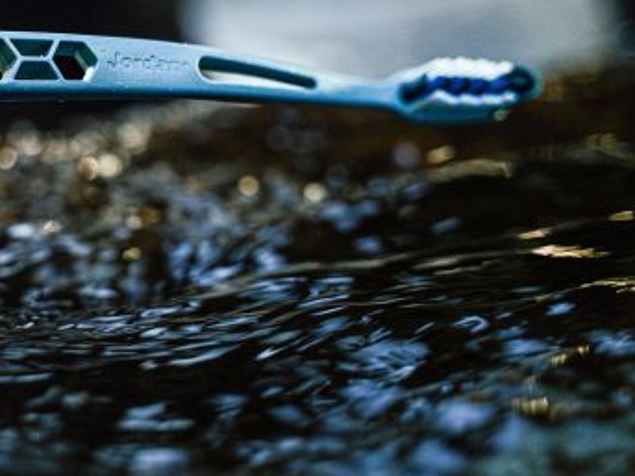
> Between point 602,325 and point 447,99, which is nearer the lens?
A. point 602,325
B. point 447,99
A
> i need the depth for the toothbrush head
A. 32 in
B. 15 in
C. 22 in
D. 10 in
B
> Give me the depth of the toothbrush seen at 139,75.
A. 13 in
B. 7 in
A
> At what distance from the camera does point 374,371 appear?
A. 5 in
B. 8 in
C. 12 in
D. 3 in
C
> quick q: point 360,373 under 5 in from the cam?
A. No
B. Yes
A
